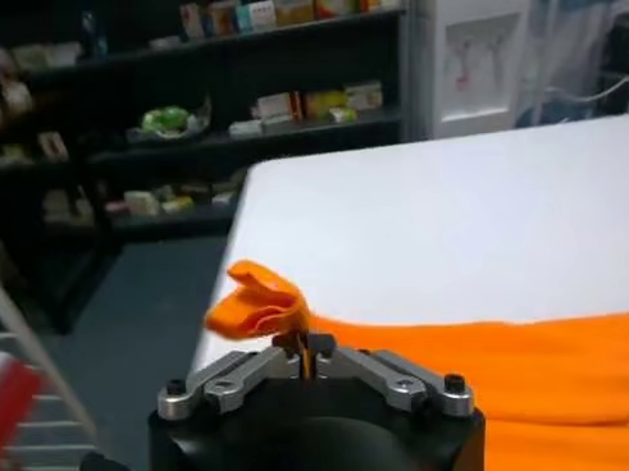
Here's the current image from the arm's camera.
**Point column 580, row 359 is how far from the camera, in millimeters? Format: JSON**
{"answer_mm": 296}

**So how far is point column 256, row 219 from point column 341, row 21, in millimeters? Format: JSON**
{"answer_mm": 1258}

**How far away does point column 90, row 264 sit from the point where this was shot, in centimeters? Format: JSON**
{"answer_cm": 183.0}

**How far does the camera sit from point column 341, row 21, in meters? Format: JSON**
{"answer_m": 1.501}

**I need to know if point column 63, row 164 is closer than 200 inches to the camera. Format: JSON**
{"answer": true}

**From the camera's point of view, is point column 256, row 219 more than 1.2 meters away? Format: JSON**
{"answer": false}

